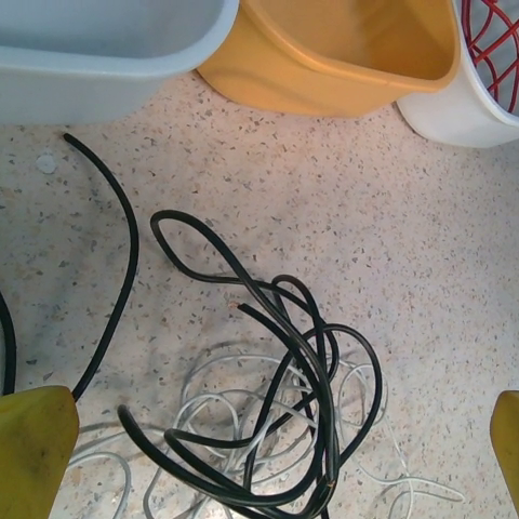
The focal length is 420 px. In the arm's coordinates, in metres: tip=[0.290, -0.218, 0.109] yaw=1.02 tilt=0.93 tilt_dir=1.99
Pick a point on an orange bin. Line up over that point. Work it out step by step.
Orange bin: pixel (294, 53)
Where the gripper would land: (138, 392)
Gap right in the picture: about 0.027 m
Gap up in the picture: about 0.129 m
Picture right, in the arm's axes = (cos(yaw), sin(yaw)) = (cos(1.02), sin(1.02)) = (0.523, 0.852)
Picture up, in the arm's axes = (-sin(yaw), cos(yaw)) = (-0.852, 0.523)
Move = gap right * picture right + gap up * picture up = 0.027 * (0.523, 0.852) + 0.129 * (-0.852, 0.523) = (-0.096, 0.090) m
New position = tip + move = (0.290, -0.218) + (-0.096, 0.090) = (0.194, -0.128) m
Length of the move = sqrt((-0.096)^2 + 0.090^2) = 0.132 m
Lined up before the move (within 0.02 m)? 0.132 >= 0.02, so no
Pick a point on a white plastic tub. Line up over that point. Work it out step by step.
White plastic tub: pixel (21, 62)
Where the gripper would land: (138, 392)
Gap right in the picture: about -0.059 m
Gap up in the picture: about 0.082 m
Picture right, in the arm's axes = (cos(yaw), sin(yaw)) = (cos(1.02), sin(1.02)) = (0.523, 0.852)
Picture up, in the arm's axes = (-sin(yaw), cos(yaw)) = (-0.852, 0.523)
Move = gap right * picture right + gap up * picture up = -0.059 * (0.523, 0.852) + 0.082 * (-0.852, 0.523) = (-0.101, -0.007) m
New position = tip + move = (0.290, -0.218) + (-0.101, -0.007) = (0.189, -0.225) m
Length of the move = sqrt((-0.101)^2 + (-0.007)^2) = 0.101 m
Lined up before the move (within 0.02 m)? 0.101 >= 0.02, so no
